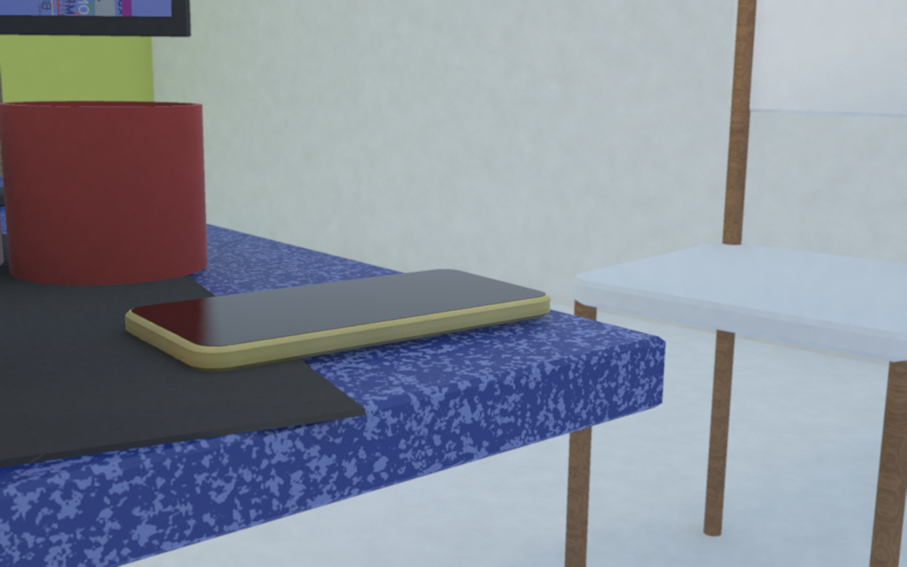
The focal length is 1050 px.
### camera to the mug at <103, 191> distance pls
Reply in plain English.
About 0.455 meters.

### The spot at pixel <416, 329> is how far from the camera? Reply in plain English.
It's about 0.375 meters away.

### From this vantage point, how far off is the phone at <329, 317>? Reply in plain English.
0.373 meters from the camera.

